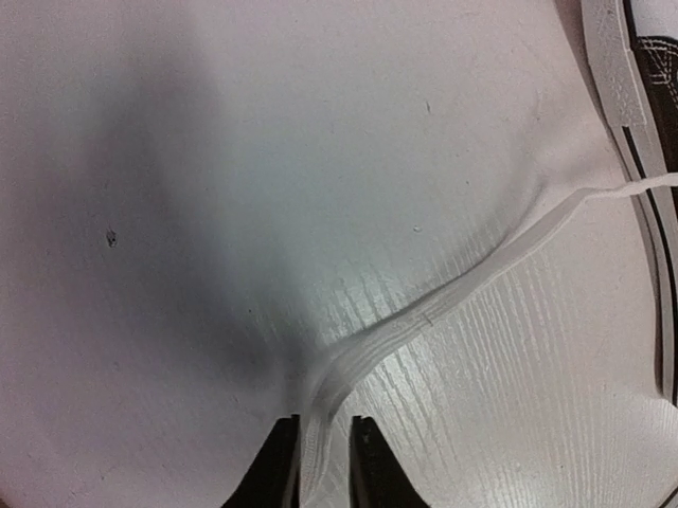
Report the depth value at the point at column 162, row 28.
97 millimeters
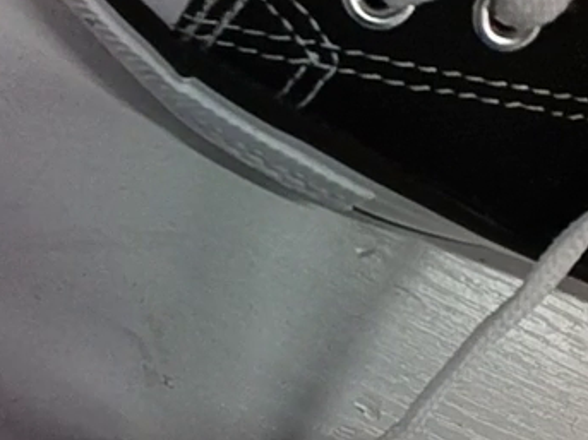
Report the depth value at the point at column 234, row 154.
94 millimeters
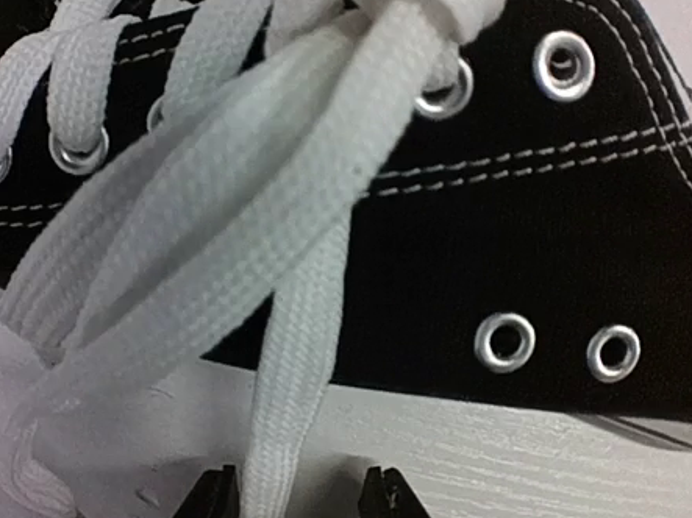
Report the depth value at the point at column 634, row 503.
101 millimeters
